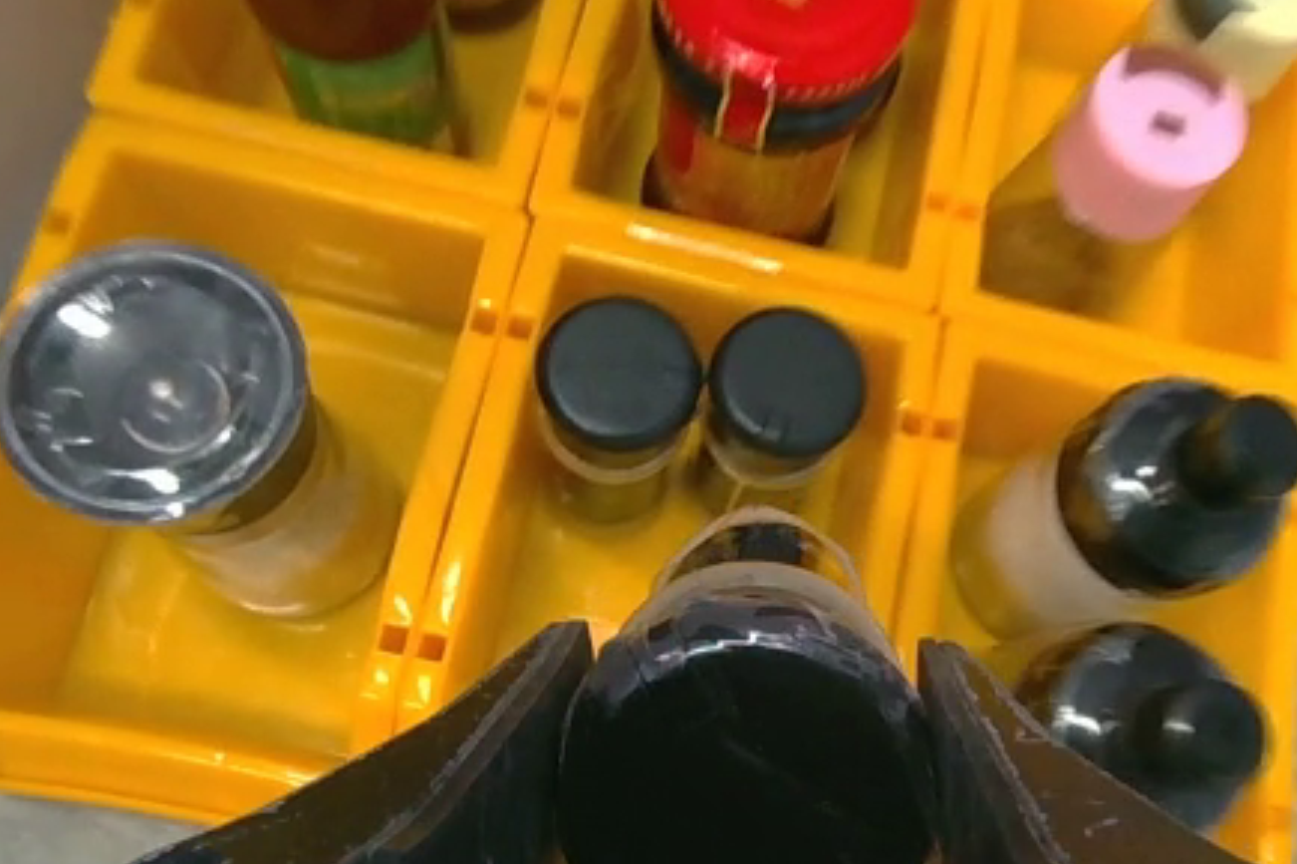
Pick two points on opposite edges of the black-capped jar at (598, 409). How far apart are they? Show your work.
Physical span ~ 3.7 cm
Edge pixels: (542, 409), (694, 409)
Apparent span = 694 - 542 = 152 px
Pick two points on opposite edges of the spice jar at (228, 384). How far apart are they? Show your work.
Physical span ~ 5.5 cm
Edge pixels: (150, 527), (277, 297)
Apparent span = sqrt((277 - 150)**2 + (527 - 297)**2) = 263 px
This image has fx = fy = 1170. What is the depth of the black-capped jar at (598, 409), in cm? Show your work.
Distance = focal length * physical span / apparent span = 1170 * 3.7 / 152 = 28.5 cm
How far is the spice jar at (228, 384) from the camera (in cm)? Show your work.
Distance = focal length * physical span / apparent span = 1170 * 5.5 / 263 = 24.5 cm
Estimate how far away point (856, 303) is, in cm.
33.5
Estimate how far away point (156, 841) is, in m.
0.341
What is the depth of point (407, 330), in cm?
38.6
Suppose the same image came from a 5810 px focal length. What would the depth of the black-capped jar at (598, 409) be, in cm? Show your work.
Distance = focal length * physical span / apparent span = 5810 * 3.7 / 152 = 141.4 cm
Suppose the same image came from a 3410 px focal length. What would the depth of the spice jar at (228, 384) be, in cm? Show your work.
Distance = focal length * physical span / apparent span = 3410 * 5.5 / 263 = 71.3 cm
